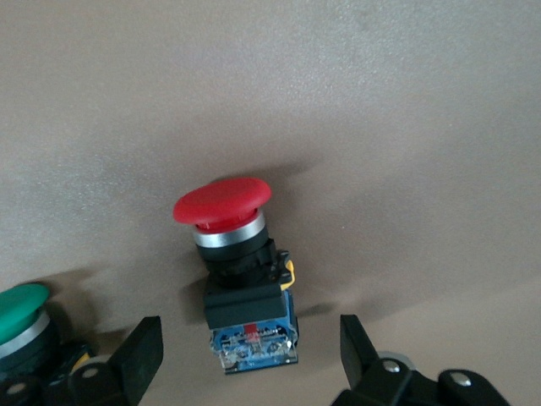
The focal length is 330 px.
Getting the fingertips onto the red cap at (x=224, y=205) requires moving 0.3 in left, 2.5 in up and 1.2 in back.
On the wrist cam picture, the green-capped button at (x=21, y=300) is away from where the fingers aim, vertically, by 0.7 in up.
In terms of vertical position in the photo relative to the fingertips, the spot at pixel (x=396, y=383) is further down.
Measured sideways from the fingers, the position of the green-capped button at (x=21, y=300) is 4.0 in left.
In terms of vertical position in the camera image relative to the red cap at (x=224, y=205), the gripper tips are further down.
